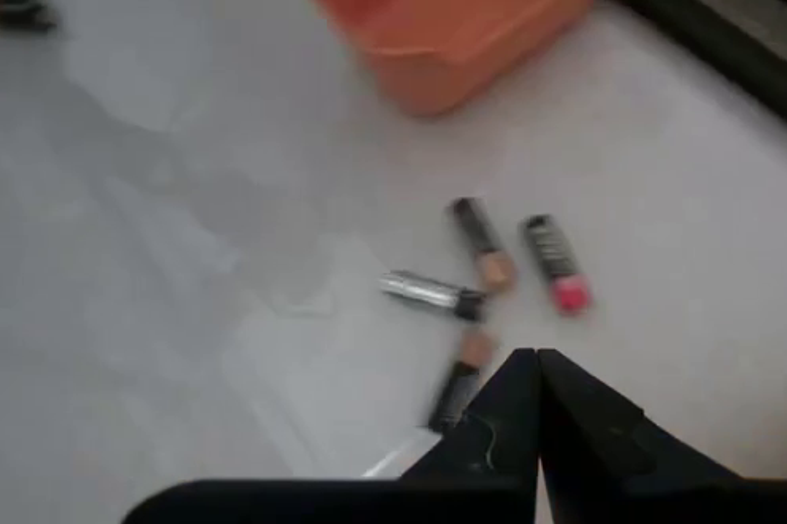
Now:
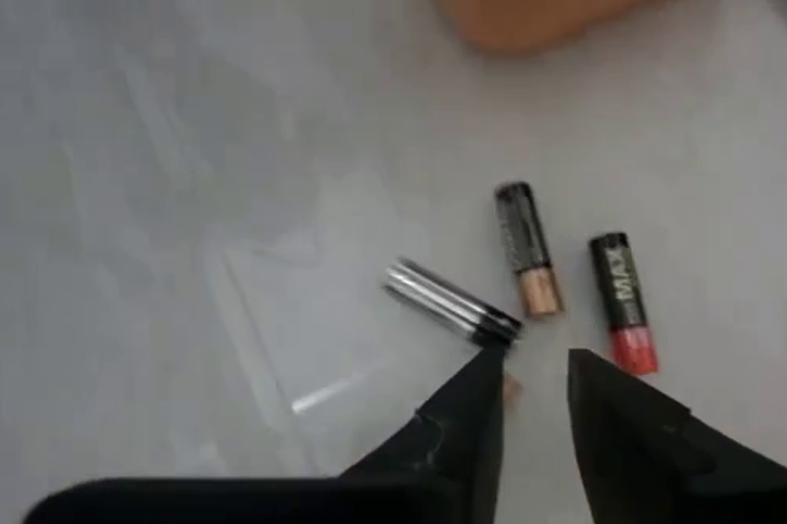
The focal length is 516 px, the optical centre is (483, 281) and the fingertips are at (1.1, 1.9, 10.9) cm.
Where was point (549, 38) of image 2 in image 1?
[467, 96]
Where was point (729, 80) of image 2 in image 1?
[608, 98]
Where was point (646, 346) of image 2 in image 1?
[580, 287]
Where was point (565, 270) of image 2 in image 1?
[511, 250]
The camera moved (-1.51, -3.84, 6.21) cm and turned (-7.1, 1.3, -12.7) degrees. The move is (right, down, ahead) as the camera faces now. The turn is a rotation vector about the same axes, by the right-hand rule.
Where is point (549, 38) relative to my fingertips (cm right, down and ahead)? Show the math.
In image 1: (467, 96)
Lens distortion: small
With the camera's turn undone = (467, 96) rotated by (7.1, -1.3, 12.7) degrees = (505, 20)
Shift in x = 505 - 549 = -44 px
Pixels from centre = 505 - 483 = 22 px
Depth = (focal length * move right - pixels from centre * move ahead) / shift = (516 * (-1.51) - 22 * 6.21) / (-44) = (-779.16 - 136.62) / (-44) = -915.78 / (-44) = 20.8 cm
Right of the camera = (x - centre x) * depth / focal length = (549 - 483) * 20.8 / 516 = 2.7 cm
Down from the camera = (y - centre y) * depth / focal length = (38 - 281) * 20.8 / 516 = -9.8 cm
From the fingertips = (right, down, depth) - fingertips = (2.7, -9.8, 20.8) - (1.1, 1.9, 10.9) = (1.6, -11.7, 9.9) cm
Between the fingers? no
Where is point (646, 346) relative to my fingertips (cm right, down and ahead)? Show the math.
In image 1: (580, 287)
Lens distortion: small
With the camera's turn undone = (580, 287) rotated by (7.1, -1.3, 12.7) degrees = (572, 243)
Shift in y = 243 - 346 = -103 px
Pixels from centre = 243 - 281 = -38 px
Depth = (focal length * move down - pixels from centre * move ahead) / shift = (516 * (-3.84) - (-38) * 6.21) / (-103) = (-1981.44 - (-235.98)) / (-103) = -1745.46 / (-103) = 16.9 cm
Right of the camera = (x - centre x) * depth / focal length = (646 - 483) * 16.9 / 516 = 5.3 cm
Down from the camera = (y - centre y) * depth / focal length = (346 - 281) * 16.9 / 516 = 2.1 cm
From the fingertips = (right, down, depth) - fingertips = (5.3, 2.1, 16.9) - (1.1, 1.9, 10.9) = (4.2, 0.2, 6.0) cm
Between the fingers? no
